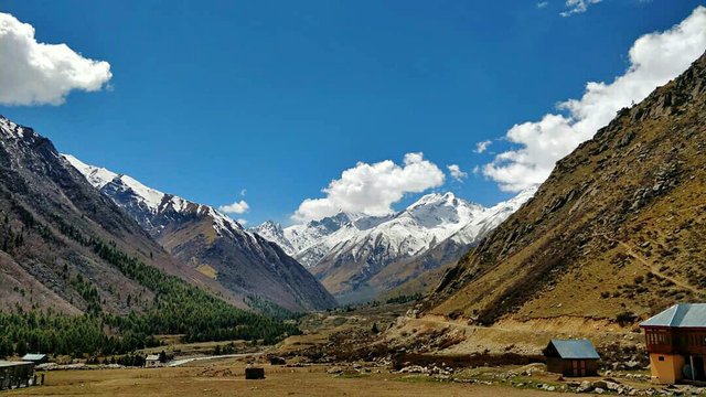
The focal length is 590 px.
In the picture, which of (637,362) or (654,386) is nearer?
(654,386)

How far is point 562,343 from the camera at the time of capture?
244 feet

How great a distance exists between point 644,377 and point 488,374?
19.7 metres

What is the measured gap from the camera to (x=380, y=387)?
72188mm

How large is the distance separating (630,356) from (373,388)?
34.9 meters

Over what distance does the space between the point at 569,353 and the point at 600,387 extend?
46.6 feet

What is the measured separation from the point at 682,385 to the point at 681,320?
7.38m

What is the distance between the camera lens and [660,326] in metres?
65.2

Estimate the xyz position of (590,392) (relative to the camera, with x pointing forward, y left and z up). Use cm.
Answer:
(5838, -2367, -1928)

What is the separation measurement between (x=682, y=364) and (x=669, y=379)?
7.21ft

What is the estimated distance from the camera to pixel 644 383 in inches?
2491

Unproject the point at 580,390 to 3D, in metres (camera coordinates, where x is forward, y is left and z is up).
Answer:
(59.12, -22.97, -19.41)

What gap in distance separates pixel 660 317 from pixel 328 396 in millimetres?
38615

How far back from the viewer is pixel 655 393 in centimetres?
5522

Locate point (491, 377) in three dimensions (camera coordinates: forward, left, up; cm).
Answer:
(7544, -1781, -2307)

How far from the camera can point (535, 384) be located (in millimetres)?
66000

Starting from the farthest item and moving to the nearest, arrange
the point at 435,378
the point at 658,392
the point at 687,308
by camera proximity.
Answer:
the point at 435,378 → the point at 687,308 → the point at 658,392

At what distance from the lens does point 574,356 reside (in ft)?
237

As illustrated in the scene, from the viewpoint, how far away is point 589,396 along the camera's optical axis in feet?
181

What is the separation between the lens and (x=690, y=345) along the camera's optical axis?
6256 centimetres

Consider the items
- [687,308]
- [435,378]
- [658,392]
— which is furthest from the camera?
[435,378]

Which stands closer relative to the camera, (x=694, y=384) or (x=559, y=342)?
(x=694, y=384)

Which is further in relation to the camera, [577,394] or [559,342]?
[559,342]
